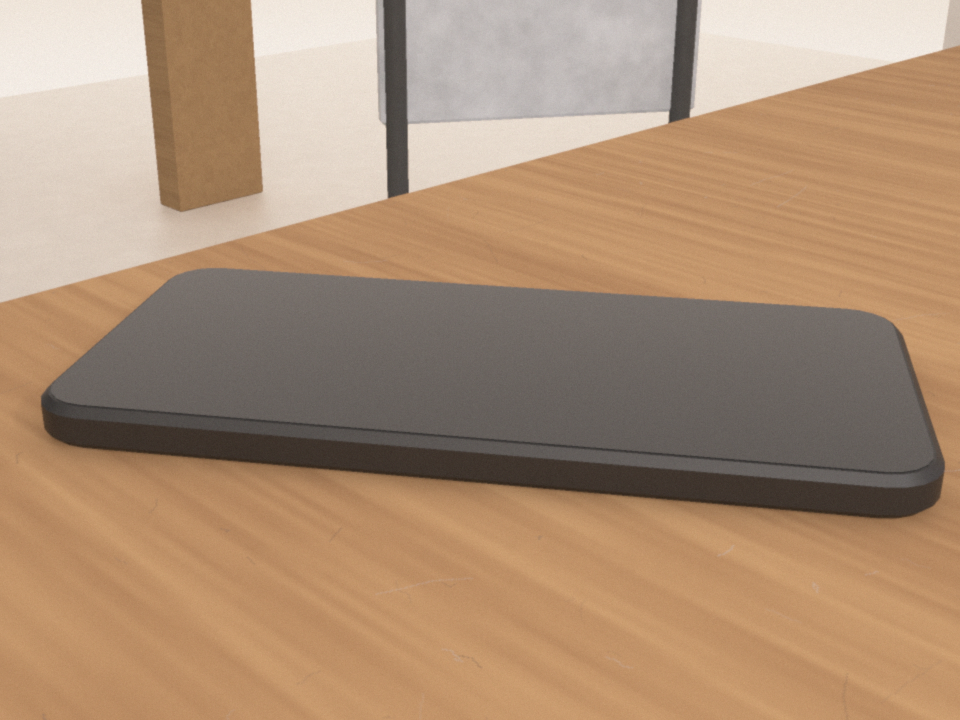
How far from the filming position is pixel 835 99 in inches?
19.33

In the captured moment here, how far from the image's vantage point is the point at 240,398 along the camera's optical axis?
22.8 cm

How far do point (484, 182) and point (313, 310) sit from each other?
0.426 feet

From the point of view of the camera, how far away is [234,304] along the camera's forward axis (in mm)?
270

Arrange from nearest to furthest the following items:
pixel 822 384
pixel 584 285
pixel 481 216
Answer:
pixel 822 384 < pixel 584 285 < pixel 481 216

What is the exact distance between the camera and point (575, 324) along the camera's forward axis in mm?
261

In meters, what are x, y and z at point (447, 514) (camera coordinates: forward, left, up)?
(0.208, 0.005, -0.025)

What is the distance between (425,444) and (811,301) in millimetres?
120

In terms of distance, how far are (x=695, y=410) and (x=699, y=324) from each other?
0.132 ft

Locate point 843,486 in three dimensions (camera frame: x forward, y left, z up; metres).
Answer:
(0.205, -0.057, -0.020)

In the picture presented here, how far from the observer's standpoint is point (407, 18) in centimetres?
159.3

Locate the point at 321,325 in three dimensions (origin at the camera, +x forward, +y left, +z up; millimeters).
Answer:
(259, 32, 7)

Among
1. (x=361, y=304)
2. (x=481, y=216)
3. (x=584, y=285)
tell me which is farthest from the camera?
(x=481, y=216)

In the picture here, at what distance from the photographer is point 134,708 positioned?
0.537ft

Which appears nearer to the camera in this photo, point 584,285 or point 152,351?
point 152,351

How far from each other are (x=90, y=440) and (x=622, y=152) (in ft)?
0.78

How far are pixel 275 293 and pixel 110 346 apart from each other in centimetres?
4.0

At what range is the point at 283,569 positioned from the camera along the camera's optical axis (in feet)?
0.63

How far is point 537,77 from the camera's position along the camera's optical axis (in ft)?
5.45

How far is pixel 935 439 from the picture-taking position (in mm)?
218

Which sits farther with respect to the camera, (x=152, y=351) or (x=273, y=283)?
(x=273, y=283)

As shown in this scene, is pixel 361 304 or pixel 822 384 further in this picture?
pixel 361 304

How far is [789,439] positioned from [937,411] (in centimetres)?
4.5
